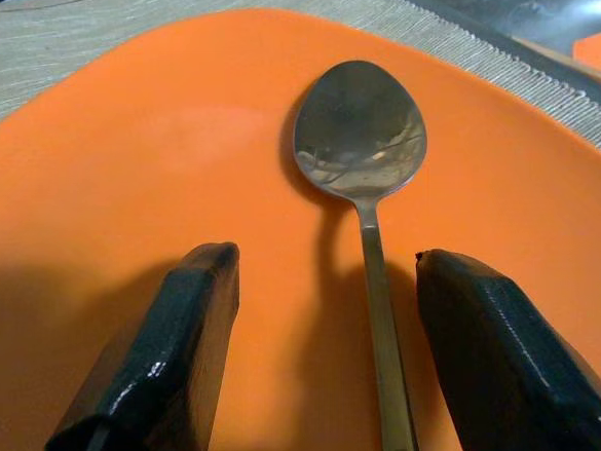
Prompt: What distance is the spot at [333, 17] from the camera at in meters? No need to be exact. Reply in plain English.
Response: 0.20 m, roughly.

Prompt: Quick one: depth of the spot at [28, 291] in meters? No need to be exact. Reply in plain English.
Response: Close to 0.11 m.

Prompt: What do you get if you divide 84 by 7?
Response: You get 12.

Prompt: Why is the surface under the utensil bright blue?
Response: It isn't blue; the surface under it is orange.

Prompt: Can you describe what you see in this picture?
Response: A shiny spoon lies on a smooth orange surface, with my two dark gripper fingers on either side of its handle.

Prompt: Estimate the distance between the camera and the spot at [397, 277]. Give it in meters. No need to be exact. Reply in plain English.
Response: Approximately 0.11 m.

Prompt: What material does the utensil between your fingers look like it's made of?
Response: It looks like shiny metal, probably stainless steel.

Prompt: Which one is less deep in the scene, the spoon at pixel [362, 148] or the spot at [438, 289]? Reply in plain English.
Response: The spot at [438, 289] is nearer the lens.

